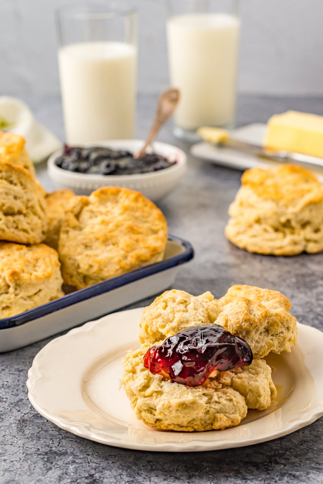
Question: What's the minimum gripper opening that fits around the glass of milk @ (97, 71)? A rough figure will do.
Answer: In reality, the glass of milk @ (97, 71) is 70 mm wide.

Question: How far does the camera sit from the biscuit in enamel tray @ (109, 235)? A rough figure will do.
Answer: The camera sees the biscuit in enamel tray @ (109, 235) at a depth of 547 mm.

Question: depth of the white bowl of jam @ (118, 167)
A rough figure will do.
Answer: Relative to the camera, the white bowl of jam @ (118, 167) sits at a depth of 687 mm.

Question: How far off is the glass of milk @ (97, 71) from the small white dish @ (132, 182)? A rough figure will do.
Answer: Measured in 3D, the distance from the small white dish @ (132, 182) to the glass of milk @ (97, 71) is 171 mm.

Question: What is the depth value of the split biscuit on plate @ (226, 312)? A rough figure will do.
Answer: The split biscuit on plate @ (226, 312) lies at roughly 448 mm from the camera.

